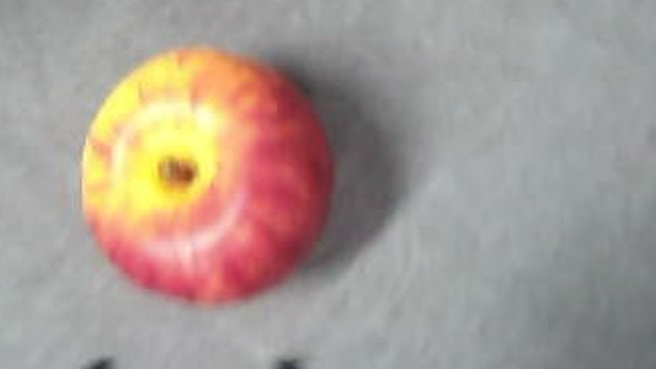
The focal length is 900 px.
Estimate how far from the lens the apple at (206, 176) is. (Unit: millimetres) 249 mm
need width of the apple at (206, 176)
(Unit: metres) 0.073 m
